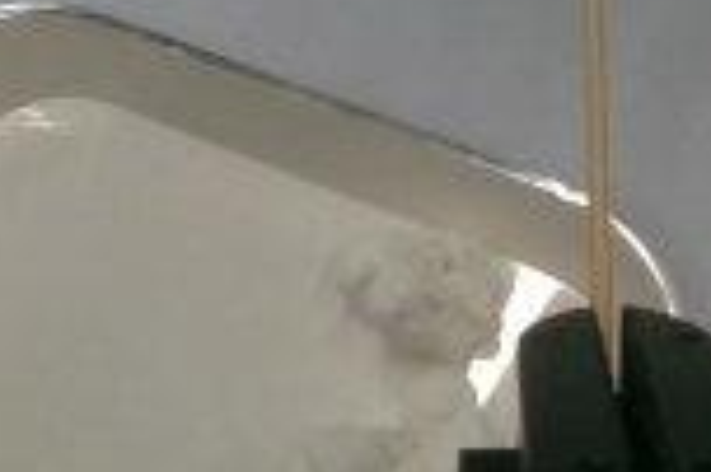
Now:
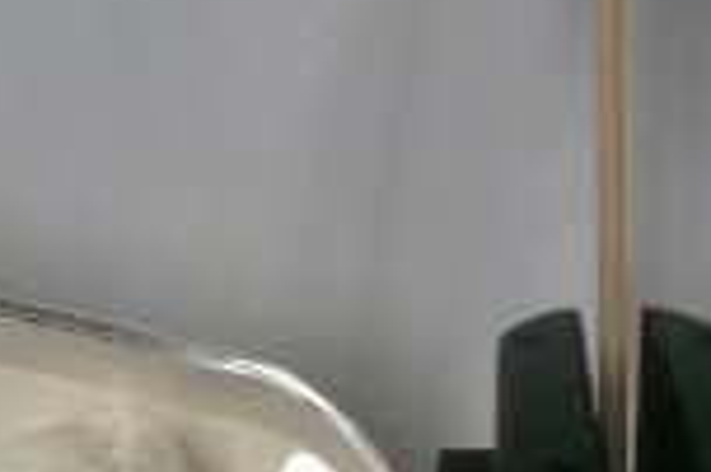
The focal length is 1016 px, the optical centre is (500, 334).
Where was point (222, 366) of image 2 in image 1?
[538, 183]
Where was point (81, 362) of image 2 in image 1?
[426, 193]
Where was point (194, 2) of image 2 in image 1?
out of view
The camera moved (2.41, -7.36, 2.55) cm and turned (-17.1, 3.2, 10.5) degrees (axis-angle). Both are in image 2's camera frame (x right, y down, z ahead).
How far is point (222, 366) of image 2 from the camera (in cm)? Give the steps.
In image 1: (538, 183)
Lens distortion: small
Corrected for the turn = (538, 183) rotated by (17.1, -3.2, -10.5) degrees = (421, -150)
Parallax in y = -150 - 366 = -516 px
Pixels from centre = -150 - 334 = -484 px
Depth = (focal length * move down - pixels from centre * move ahead) / parallax = (1016 * (-7.36) - (-484) * 2.55) / (-516) = (-7477.76 - (-1234.2)) / (-516) = -6243.56 / (-516) = 12.1 cm
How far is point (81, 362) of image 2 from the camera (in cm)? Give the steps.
In image 1: (426, 193)
Lens distortion: small
Corrected for the turn = (426, 193) rotated by (17.1, -3.2, -10.5) degrees = (303, -116)
Parallax in y = -116 - 362 = -478 px
Pixels from centre = -116 - 334 = -450 px
Depth = (focal length * move down - pixels from centre * move ahead) / parallax = (1016 * (-7.36) - (-450) * 2.55) / (-478) = (-7477.76 - (-1147.5)) / (-478) = -6330.26 / (-478) = 13.2 cm
